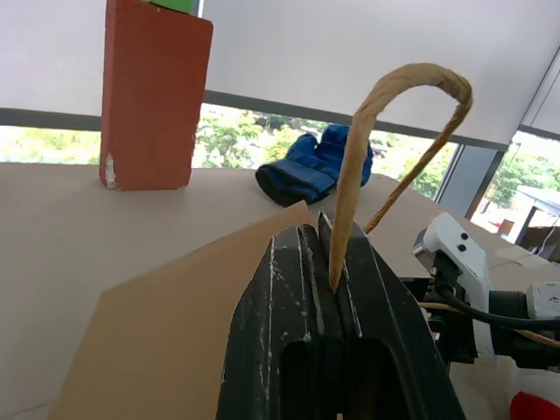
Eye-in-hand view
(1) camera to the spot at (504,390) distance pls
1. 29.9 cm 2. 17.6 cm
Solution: 1
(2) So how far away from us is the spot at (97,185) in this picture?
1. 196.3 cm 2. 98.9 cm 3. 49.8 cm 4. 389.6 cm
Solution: 3
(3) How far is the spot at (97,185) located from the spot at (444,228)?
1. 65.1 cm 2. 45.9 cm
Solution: 2
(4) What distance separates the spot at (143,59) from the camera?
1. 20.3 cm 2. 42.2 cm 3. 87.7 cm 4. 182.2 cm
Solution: 2
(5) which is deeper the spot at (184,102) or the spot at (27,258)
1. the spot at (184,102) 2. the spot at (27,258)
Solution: 1
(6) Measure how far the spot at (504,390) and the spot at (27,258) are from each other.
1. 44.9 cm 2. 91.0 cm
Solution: 1
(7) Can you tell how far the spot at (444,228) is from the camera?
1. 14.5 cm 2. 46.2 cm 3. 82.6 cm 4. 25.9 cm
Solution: 4
